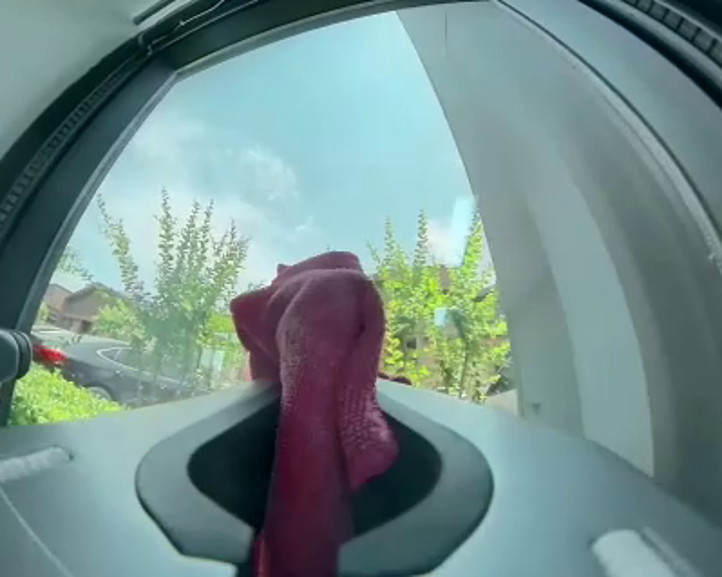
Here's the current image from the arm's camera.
Question: How much distance separates the camera from the cloth near <319, 386>, in cm?
Answer: Looks like 8.1 centimeters.

Question: How much distance separates the camera from the surface at <364, 297>, in cm?
Answer: Looks like 9.5 centimeters.

Question: How much distance separates the camera from the surface at <82, 198>, in cm?
Answer: Looks like 27.0 centimeters.

Question: How much distance separates the camera from the surface at <107, 114>, in cm?
Answer: Looks like 28.3 centimeters.

Question: How much distance separates the camera from the surface at <254, 33>, in cm?
Answer: Looks like 36.0 centimeters.

Question: How much distance separates the camera from the surface at <274, 2>, in cm?
Answer: Looks like 30.0 centimeters.

